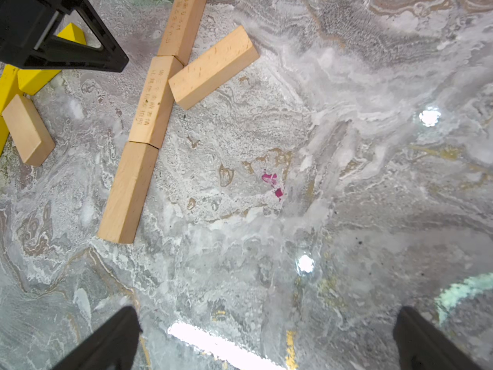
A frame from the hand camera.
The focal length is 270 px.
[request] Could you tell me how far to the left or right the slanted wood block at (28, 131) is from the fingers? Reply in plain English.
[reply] Around 24.8 cm left.
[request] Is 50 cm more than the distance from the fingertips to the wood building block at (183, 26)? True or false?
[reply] True
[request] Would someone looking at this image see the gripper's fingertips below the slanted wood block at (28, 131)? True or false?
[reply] True.
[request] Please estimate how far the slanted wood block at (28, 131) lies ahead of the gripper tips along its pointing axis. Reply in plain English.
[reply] 20.0 cm from the fingertips.
